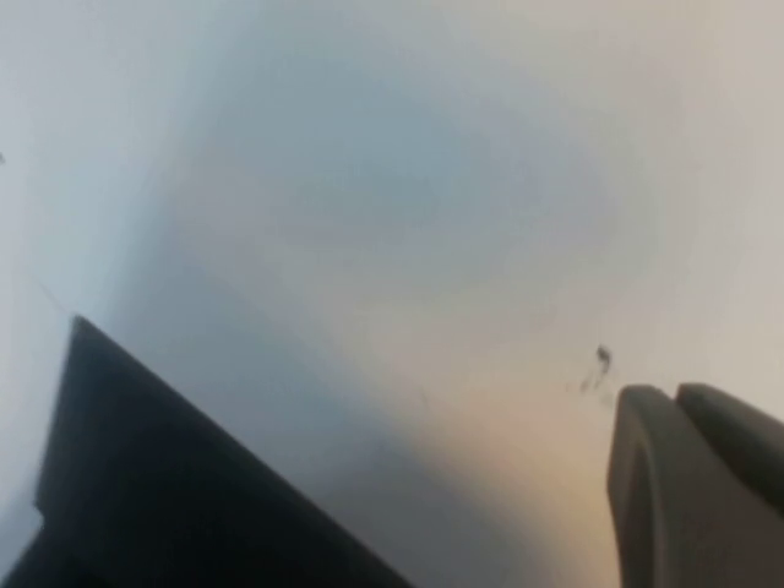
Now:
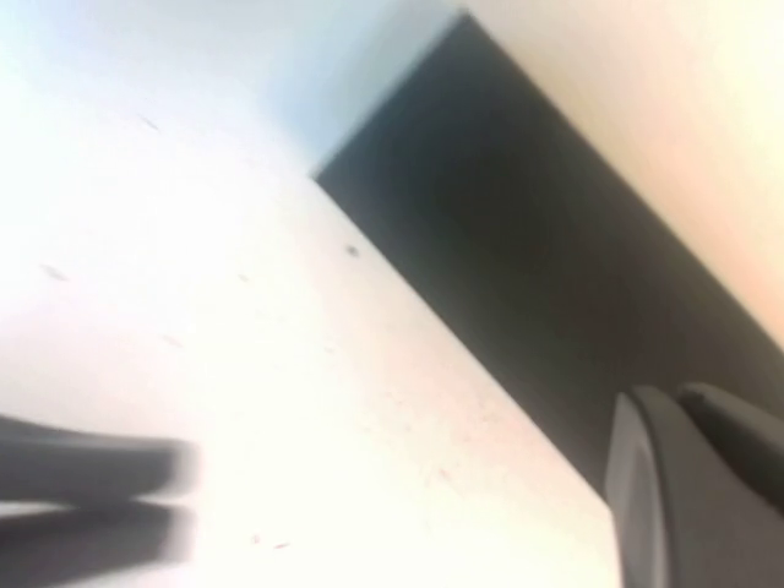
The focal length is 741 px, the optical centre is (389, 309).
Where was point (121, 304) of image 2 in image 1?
out of view
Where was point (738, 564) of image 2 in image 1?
on the gripper
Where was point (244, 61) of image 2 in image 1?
out of view
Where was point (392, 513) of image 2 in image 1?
out of view
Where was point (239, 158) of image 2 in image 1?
out of view
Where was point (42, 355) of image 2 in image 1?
out of view
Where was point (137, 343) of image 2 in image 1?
out of view
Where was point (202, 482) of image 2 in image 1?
out of view
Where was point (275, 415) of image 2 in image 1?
out of view
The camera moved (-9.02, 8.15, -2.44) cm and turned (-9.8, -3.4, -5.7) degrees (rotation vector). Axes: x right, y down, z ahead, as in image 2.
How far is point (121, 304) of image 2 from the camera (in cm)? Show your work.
Same point in image 1: out of view, so can't triangulate
Estimated depth ~ 31.3 cm
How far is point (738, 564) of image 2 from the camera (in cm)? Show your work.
Same point in image 1: it moves with the camera, so can't triangulate
Estimated depth ~ 6.8 cm
